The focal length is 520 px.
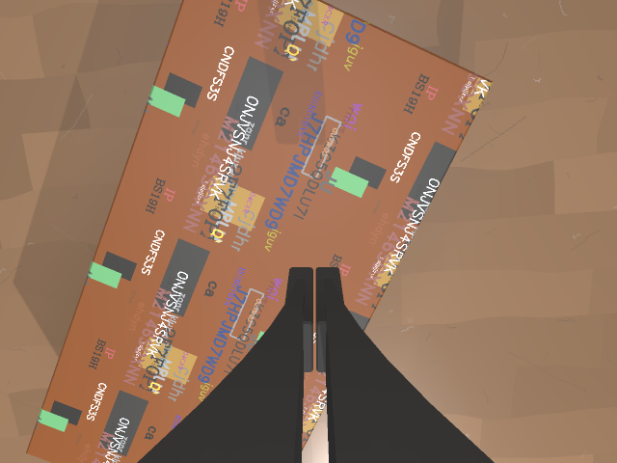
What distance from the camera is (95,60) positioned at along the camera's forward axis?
8.97 inches

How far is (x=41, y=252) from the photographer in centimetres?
25.2

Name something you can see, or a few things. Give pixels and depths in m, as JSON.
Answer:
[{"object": "box", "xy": [245, 204], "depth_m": 0.192}]

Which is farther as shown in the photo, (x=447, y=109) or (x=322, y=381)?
(x=322, y=381)

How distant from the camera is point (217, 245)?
0.196 metres

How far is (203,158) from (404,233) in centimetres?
7.8

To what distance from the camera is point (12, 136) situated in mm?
238

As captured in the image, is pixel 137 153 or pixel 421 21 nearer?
pixel 137 153

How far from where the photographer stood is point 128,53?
0.744 feet

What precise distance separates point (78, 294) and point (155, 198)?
0.318ft

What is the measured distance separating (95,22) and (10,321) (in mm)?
152

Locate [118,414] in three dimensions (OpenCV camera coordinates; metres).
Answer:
(-0.079, 0.076, 0.217)

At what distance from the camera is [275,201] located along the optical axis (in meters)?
0.191

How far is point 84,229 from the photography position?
248 millimetres

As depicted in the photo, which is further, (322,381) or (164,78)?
(322,381)

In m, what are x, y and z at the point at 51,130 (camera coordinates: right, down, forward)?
(-0.116, -0.046, 0.236)

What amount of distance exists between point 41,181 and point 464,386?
9.00 inches

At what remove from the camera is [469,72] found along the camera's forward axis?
17.8cm
